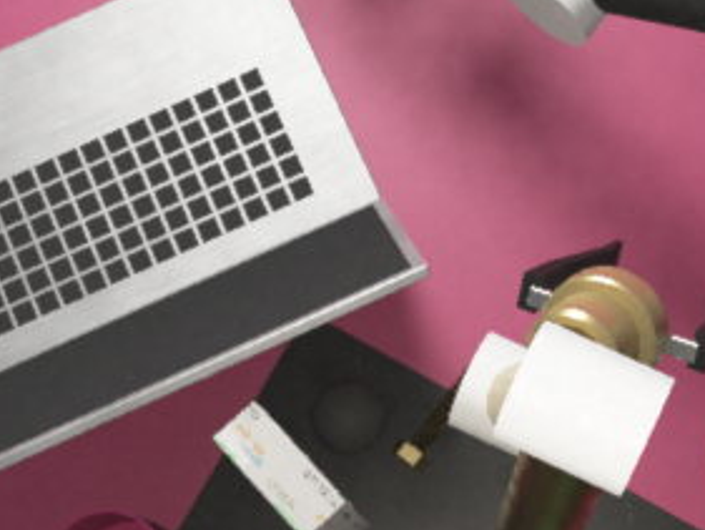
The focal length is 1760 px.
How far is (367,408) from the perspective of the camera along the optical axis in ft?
4.138

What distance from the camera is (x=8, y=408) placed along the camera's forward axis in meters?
1.224

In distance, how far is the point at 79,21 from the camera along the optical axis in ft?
4.578

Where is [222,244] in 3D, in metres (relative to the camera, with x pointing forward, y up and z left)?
(1.342, 0.015, 0.098)

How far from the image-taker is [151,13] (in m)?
1.391

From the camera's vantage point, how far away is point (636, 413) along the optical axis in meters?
0.695

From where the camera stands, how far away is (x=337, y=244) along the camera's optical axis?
1.262m

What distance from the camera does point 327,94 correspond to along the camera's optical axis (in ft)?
4.468

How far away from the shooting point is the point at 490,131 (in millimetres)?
1355

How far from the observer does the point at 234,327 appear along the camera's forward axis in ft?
3.860
